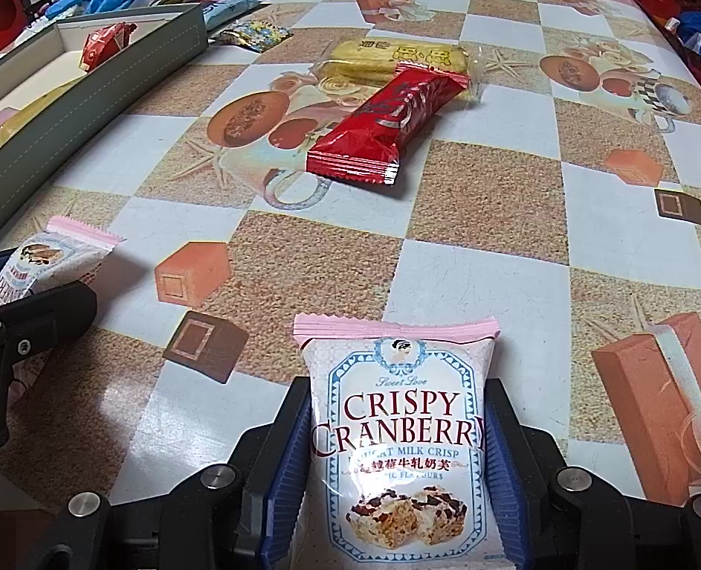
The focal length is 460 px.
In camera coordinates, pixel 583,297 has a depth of 14.2cm.
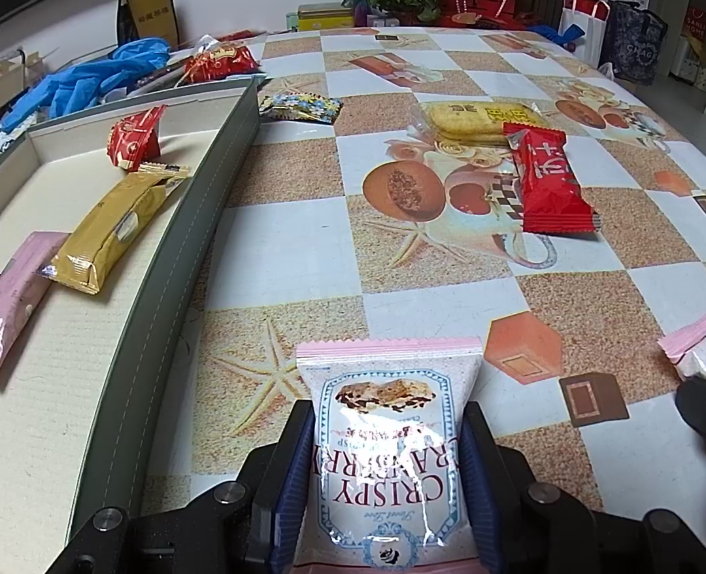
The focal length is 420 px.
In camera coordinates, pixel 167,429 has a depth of 12.3cm.
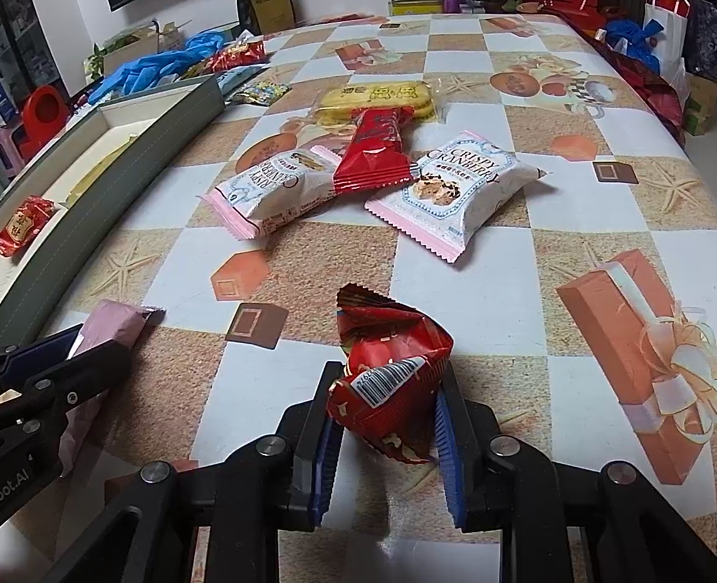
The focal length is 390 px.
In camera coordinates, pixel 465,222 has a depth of 15.3cm.
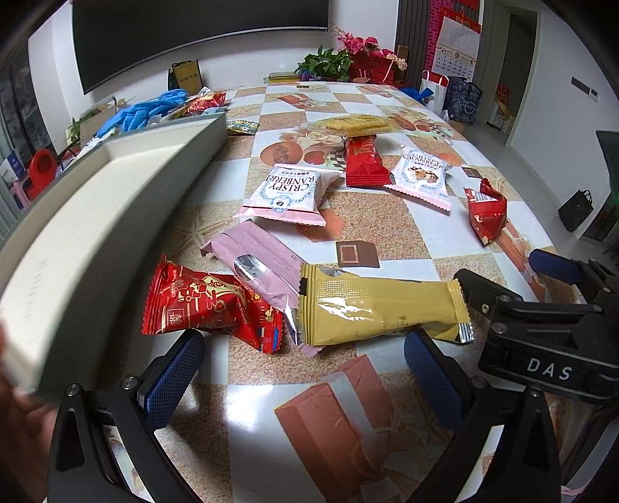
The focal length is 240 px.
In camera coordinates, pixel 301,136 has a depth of 23.4cm.
